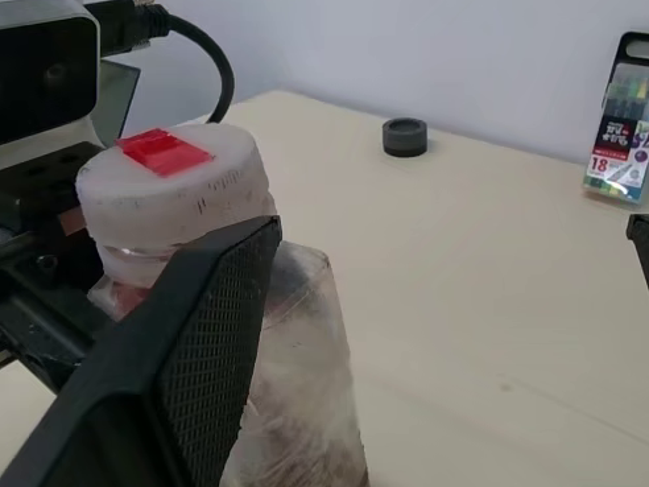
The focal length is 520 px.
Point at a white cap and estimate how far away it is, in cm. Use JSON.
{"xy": [137, 209], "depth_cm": 10.2}
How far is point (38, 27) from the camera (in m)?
0.131
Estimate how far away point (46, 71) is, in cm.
13.9
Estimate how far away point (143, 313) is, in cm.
6.5
